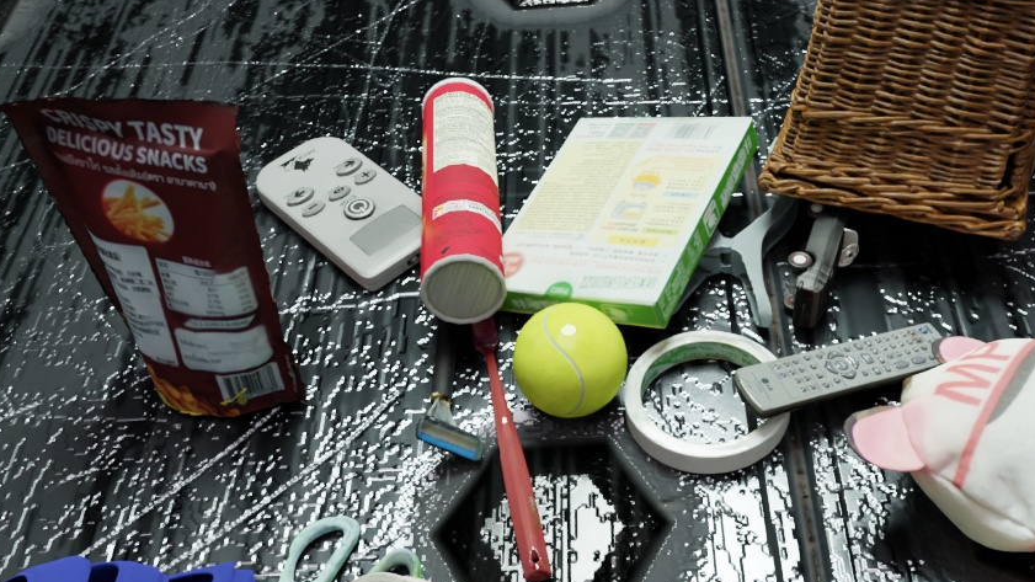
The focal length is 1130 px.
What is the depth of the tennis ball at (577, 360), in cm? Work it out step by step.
Edge pixels: (512, 358), (628, 358)
Physical span across the view ≈ 6.6 cm
Apparent span = 628 − 512 = 116 px
Depth = focal length × physical span / apparent span = 1130 × 6.6 / 116 = 64.3 cm
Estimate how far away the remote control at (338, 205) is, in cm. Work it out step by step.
Edge pixels: (283, 154), (416, 261)
Physical span across the view ≈ 11.8 cm
Apparent span = √((416 − 283)² + (261 − 154)²) = 171 px
Depth = focal length × physical span / apparent span = 1130 × 11.8 / 171 = 78.0 cm
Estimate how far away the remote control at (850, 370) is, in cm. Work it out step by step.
Edge pixels: (737, 390), (941, 338)
Physical span across the view ≈ 11.9 cm
Apparent span = √((941 − 737)² + (390 − 338)²) = 211 px
Depth = focal length × physical span / apparent span = 1130 × 11.9 / 211 = 63.7 cm
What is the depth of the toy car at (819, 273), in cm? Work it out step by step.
Edge pixels: (844, 213), (793, 323)
Physical span across the view ≈ 7.5 cm
Apparent span = √((844 − 793)² + (323 − 213)²) = 121 px
Depth = focal length × physical span / apparent span = 1130 × 7.5 / 121 = 70.0 cm
